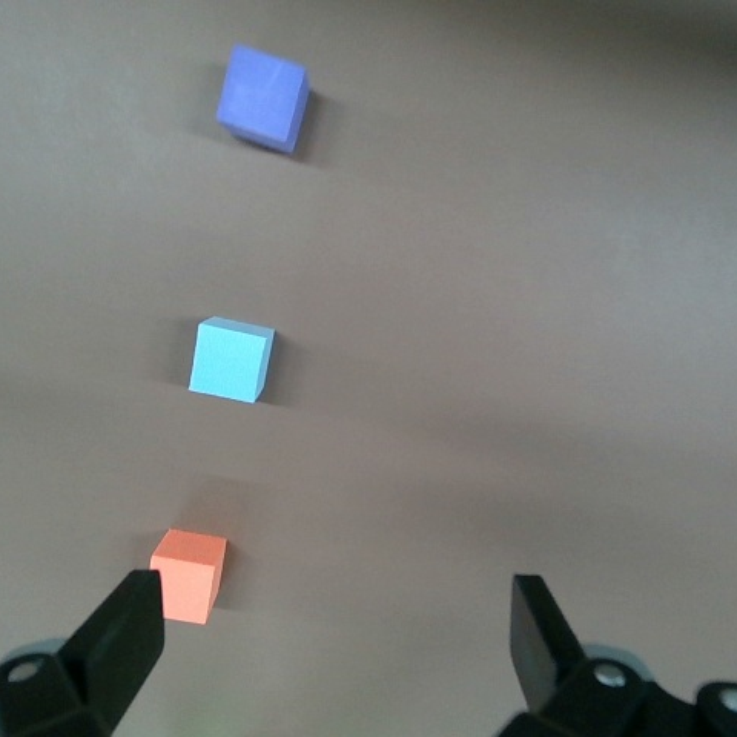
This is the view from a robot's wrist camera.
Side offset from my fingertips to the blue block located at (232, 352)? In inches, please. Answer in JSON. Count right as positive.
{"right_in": -4.6}

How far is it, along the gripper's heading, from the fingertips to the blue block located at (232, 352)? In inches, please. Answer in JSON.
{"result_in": 14.3}

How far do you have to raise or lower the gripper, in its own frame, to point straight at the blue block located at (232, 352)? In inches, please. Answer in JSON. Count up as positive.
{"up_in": 1.4}

